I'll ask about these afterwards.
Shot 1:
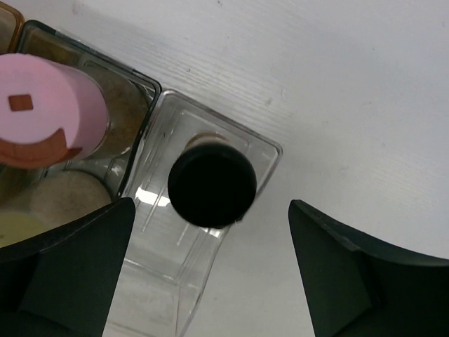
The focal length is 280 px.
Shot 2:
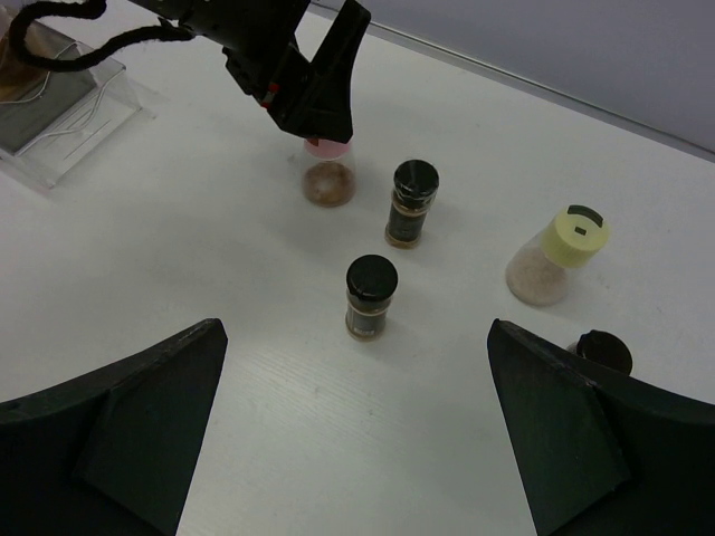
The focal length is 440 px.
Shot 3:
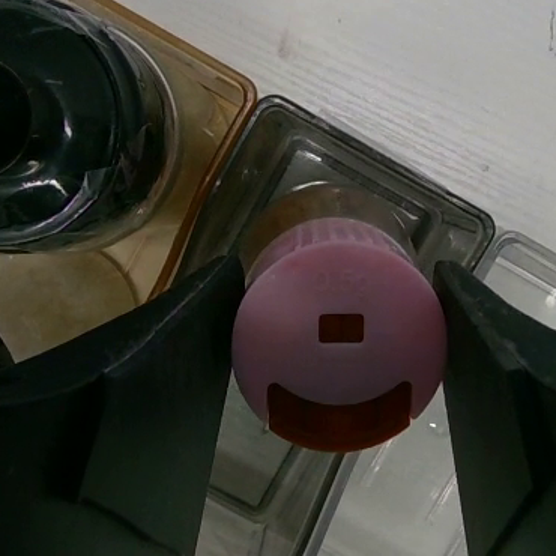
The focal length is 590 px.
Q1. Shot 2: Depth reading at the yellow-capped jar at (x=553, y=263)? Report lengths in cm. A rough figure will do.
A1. The depth is 39 centimetres.

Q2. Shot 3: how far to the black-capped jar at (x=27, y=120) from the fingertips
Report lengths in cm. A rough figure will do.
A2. Distance is 8 centimetres.

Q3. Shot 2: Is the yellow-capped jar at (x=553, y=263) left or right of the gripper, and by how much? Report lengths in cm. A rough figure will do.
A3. About 18 centimetres right, I think.

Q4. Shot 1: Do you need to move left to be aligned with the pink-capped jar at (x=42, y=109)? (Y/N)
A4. Y

